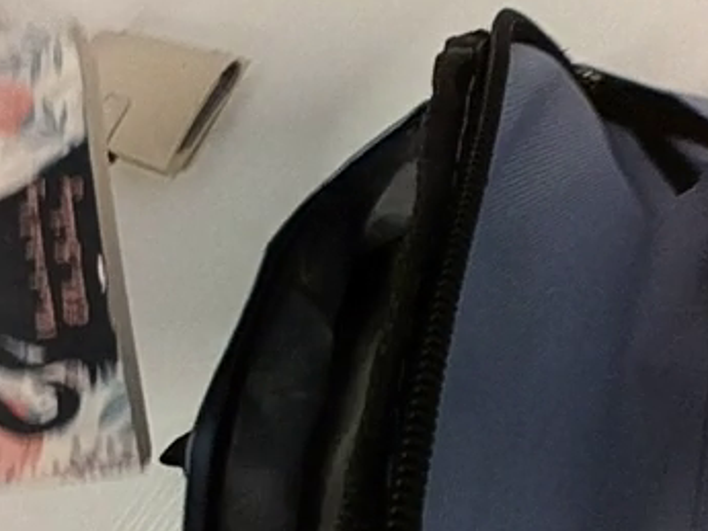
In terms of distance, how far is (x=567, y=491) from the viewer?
0.242 metres

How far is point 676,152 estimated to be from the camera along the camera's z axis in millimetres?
290

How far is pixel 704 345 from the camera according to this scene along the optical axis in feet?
0.870

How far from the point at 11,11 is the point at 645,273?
459mm

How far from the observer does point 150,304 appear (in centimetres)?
35.0

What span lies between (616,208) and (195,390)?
0.207 m

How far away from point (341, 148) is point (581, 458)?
0.190 m

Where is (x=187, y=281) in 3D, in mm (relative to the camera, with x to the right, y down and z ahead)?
(-83, 7, 349)

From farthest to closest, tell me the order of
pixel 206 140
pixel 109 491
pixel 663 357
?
pixel 206 140 > pixel 109 491 > pixel 663 357

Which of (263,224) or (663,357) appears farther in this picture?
(263,224)

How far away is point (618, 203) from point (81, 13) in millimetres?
365

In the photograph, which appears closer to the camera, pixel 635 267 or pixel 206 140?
pixel 635 267

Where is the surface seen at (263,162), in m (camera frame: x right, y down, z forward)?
(-0.046, -0.053, 0.361)

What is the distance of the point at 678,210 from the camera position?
28.2cm

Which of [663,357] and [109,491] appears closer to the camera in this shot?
[663,357]

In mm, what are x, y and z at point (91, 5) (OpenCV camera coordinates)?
(-177, -179, 439)

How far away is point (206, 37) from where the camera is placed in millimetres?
400

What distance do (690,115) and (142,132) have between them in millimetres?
272

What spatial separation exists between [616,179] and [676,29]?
0.123 metres

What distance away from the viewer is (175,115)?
362mm

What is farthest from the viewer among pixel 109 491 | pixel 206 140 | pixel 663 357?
pixel 206 140

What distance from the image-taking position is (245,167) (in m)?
0.362

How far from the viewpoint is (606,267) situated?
10.44 inches
